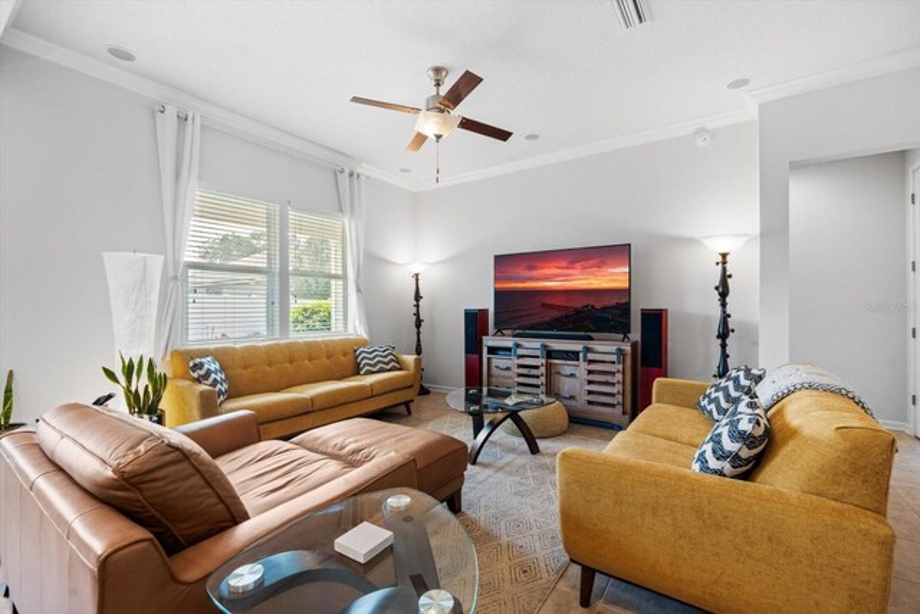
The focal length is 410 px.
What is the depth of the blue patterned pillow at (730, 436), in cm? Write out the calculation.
Endpoints: (753, 393), (698, 472)
Real span ~ 33.3 cm
Span in pixels = sqrt((753 - 698)**2 + (472 - 393)**2) = 96 px
Depth = focal length * real span / span in pixels = 410 * 33.3 / 96 = 142.2 cm
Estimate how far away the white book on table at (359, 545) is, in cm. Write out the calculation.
Endpoints: (333, 548), (392, 533)
Real span ~ 17.9 cm
Span in pixels = sqrt((392 - 333)**2 + (548 - 533)**2) = 61 px
Depth = focal length * real span / span in pixels = 410 * 17.9 / 61 = 120.3 cm
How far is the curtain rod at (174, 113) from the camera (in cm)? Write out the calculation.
Endpoints: (155, 108), (189, 116)
Real span ~ 28.3 cm
Span in pixels = sqrt((189 - 155)**2 + (116 - 108)**2) = 35 px
Depth = focal length * real span / span in pixels = 410 * 28.3 / 35 = 331.5 cm
